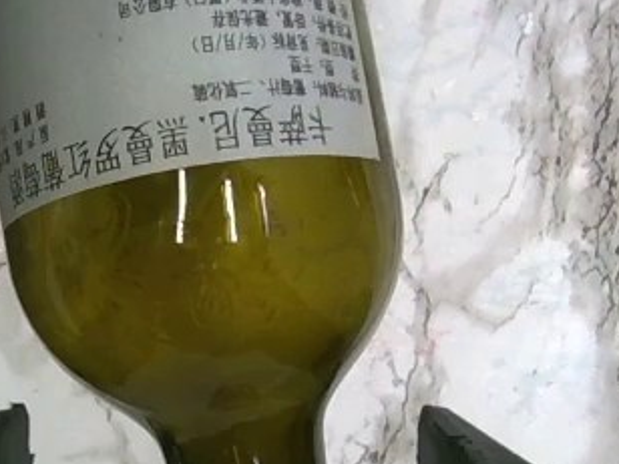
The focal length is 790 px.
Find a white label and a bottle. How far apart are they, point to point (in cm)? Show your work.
White label: pixel (163, 17), depth ≈ 11.7 cm
Bottle: pixel (199, 197), depth ≈ 11.8 cm
Gap across the image ≈ 2.8 cm
Depth gap = 11.8 - 11.7 = 0.1 cm
Distance = √(gap across the image² + depth gap²) = √(2.8² + 0.1²) = 2.8 cm
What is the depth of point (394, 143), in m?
0.27
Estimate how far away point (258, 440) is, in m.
0.14
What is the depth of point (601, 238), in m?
0.30
